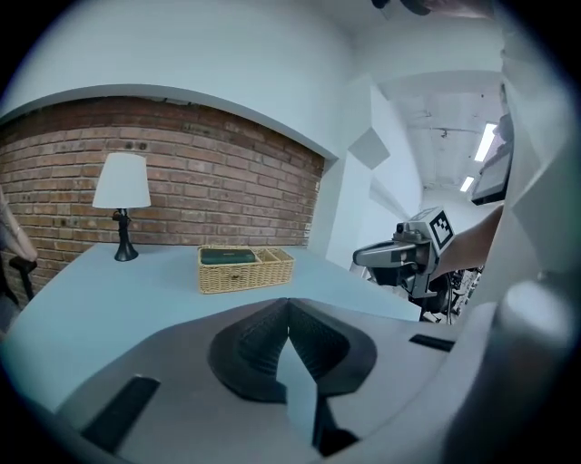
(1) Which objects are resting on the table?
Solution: A lamp and a woven basket.
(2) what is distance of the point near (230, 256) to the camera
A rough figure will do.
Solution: 15 in
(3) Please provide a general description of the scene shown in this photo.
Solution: The photo shows an indoor space with a pale table on which a lamp and a woven basket have been placed. Behind the table is a brick wall below a white upper wall. The jaws of a gripper appear in the foreground, and another gripper-like device is visible on the right beside a person's arm.
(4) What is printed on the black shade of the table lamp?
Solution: The lampshade is white rather than black, and no print is visible on it.
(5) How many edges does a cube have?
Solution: Twelve edges.
